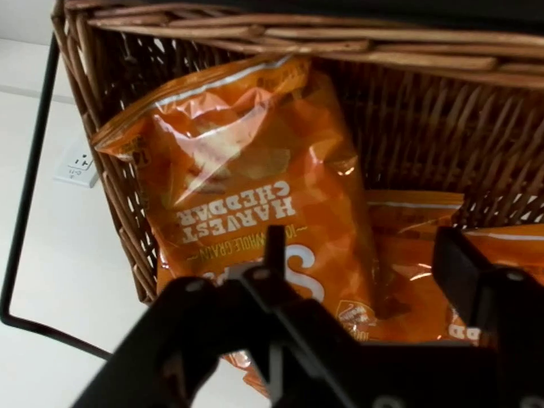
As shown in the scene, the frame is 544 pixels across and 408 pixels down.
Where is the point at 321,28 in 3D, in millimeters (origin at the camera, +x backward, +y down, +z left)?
(-154, -65, -18)

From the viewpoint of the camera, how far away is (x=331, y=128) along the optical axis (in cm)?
17.9

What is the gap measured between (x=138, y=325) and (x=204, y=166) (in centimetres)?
11.2

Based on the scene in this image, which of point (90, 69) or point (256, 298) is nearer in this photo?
point (256, 298)

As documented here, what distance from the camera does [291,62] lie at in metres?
0.170

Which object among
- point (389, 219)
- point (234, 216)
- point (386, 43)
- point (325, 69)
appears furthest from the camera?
point (389, 219)

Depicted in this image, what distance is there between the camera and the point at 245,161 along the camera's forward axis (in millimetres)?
193

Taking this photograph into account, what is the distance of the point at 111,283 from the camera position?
538 millimetres

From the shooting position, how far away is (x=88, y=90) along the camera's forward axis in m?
0.204

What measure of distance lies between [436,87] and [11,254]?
0.215 metres

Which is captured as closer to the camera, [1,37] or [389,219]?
[389,219]

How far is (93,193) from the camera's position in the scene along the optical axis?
59.5 centimetres

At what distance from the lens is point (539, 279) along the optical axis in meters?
0.218

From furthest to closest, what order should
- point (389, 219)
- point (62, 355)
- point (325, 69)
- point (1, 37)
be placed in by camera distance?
point (1, 37)
point (62, 355)
point (389, 219)
point (325, 69)

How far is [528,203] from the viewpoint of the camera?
0.219 meters

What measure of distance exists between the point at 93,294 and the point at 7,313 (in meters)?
0.352

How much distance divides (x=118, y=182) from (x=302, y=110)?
0.404ft

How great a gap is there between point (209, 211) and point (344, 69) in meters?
0.094

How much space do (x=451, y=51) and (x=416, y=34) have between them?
1.4cm

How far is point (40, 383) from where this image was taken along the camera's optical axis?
1.628ft

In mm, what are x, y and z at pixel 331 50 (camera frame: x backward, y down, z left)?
(-154, -57, -22)

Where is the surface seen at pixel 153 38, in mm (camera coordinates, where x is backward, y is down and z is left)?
(-211, -83, 60)

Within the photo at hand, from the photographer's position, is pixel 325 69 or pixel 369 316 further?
pixel 369 316
